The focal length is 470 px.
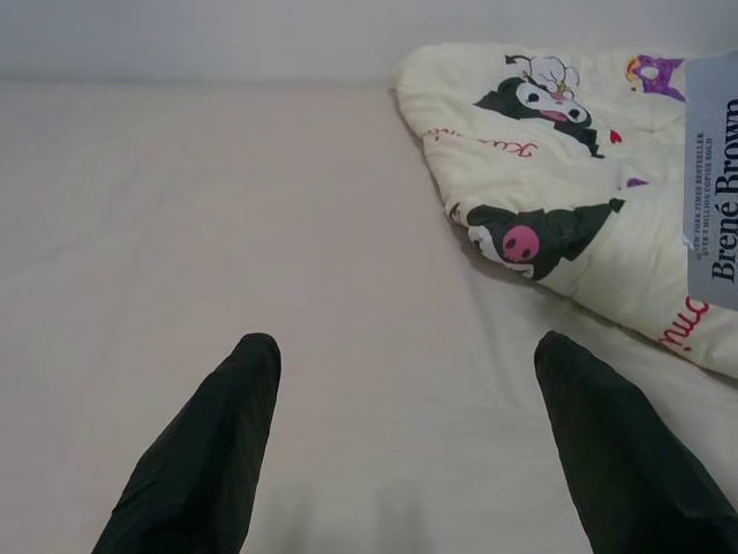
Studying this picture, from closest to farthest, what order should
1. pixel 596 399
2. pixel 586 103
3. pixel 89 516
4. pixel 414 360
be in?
pixel 596 399 < pixel 89 516 < pixel 414 360 < pixel 586 103

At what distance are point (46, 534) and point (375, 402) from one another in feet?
0.857

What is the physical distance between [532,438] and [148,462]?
38.8cm

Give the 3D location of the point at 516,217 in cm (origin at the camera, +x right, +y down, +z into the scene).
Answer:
(14.9, -6.2, 48.2)

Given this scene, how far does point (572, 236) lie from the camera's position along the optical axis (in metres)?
0.454

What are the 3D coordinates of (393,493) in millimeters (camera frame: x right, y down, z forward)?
(17, 169, 364)

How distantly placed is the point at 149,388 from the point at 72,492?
94 millimetres

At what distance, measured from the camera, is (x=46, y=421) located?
0.391m

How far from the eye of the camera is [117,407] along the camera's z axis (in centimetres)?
40.2

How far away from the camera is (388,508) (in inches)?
14.04

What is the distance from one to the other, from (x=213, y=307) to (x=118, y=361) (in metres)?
0.100

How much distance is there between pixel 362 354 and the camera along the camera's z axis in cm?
44.7

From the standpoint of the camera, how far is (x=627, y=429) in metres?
0.071

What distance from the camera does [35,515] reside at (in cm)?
34.4

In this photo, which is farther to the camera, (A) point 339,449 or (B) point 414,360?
(B) point 414,360

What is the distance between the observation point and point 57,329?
0.455 metres

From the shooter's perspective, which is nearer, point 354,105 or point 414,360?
point 414,360

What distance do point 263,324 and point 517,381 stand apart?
0.250 m

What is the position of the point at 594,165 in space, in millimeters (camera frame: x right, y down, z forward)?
(290, -145, 603)

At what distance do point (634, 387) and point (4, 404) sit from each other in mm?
493

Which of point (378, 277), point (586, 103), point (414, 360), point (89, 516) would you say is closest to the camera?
point (89, 516)

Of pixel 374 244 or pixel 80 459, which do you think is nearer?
pixel 80 459

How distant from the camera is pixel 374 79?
0.847 m
